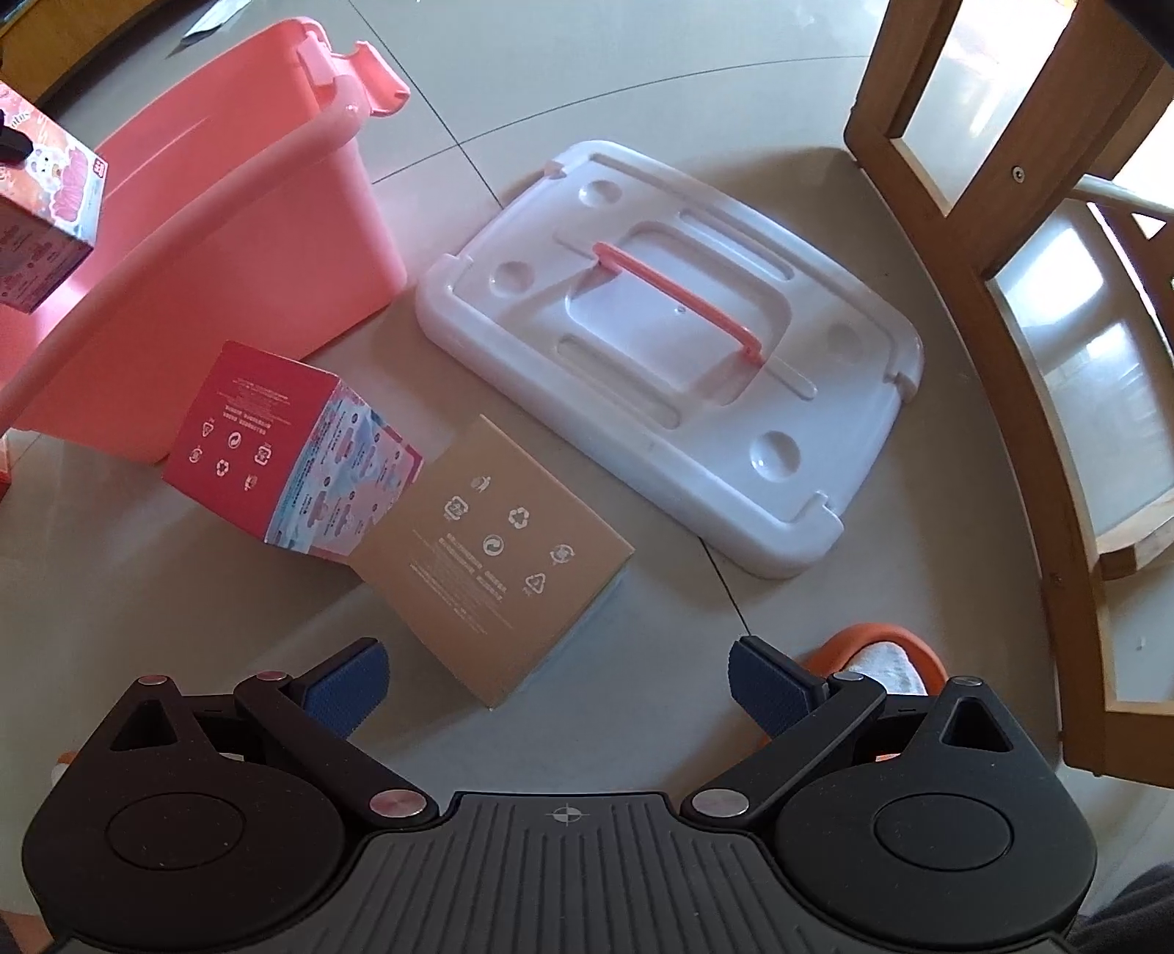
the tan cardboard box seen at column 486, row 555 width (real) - 2.8 inches
